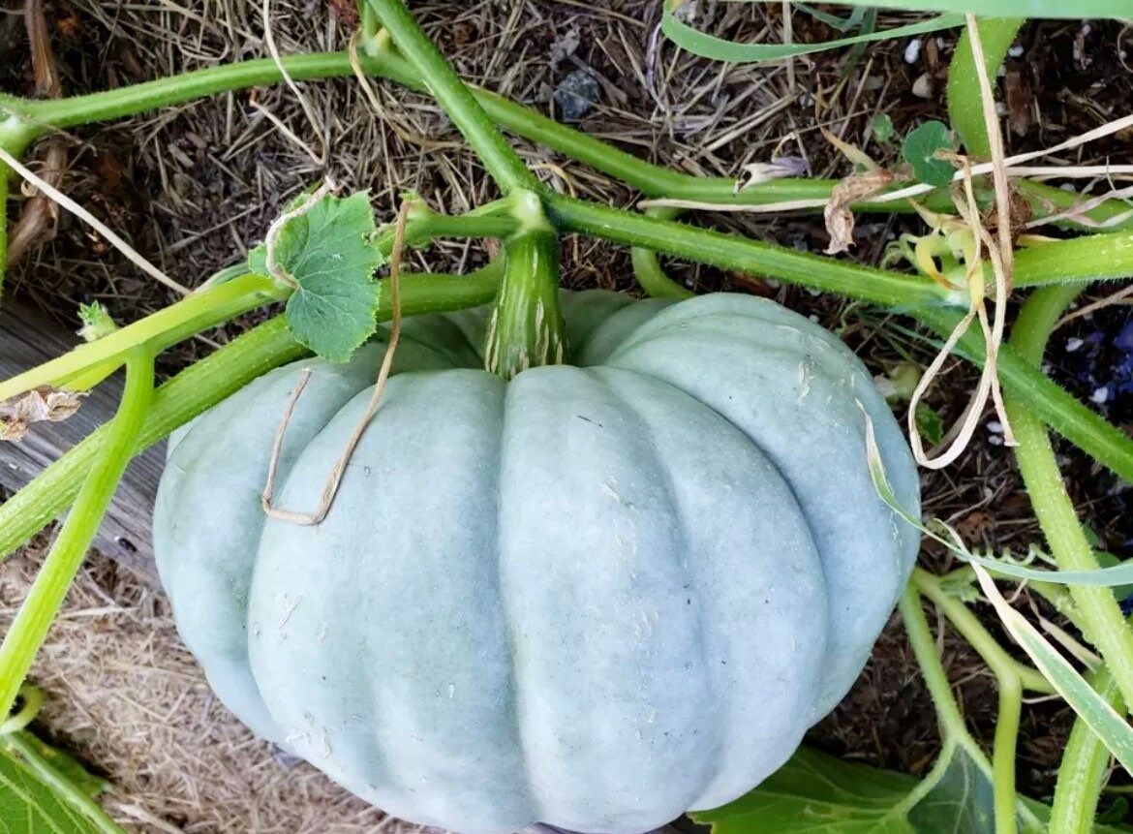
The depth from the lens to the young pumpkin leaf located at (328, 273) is 24.0 inches.
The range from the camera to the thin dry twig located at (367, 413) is 24.9 inches.
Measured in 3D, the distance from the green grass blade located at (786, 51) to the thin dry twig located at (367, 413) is 8.0 inches.
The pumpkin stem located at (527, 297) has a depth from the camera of 27.6 inches.
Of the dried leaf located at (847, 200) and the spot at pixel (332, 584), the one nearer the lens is the spot at pixel (332, 584).
